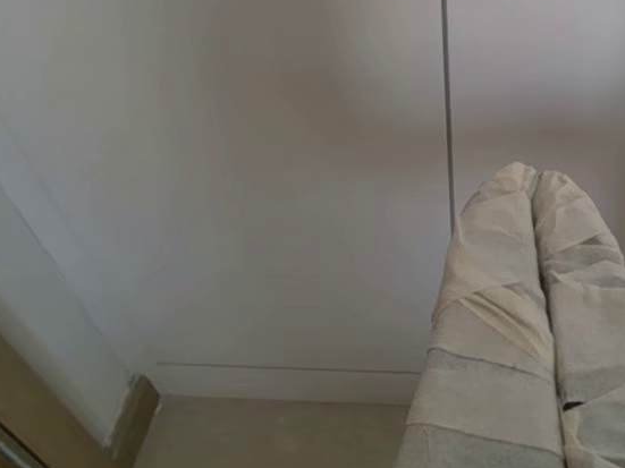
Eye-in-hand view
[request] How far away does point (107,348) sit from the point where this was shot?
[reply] 1.124 metres
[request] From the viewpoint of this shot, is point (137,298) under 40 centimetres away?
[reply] No
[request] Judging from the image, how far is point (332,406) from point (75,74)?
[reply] 0.673 metres
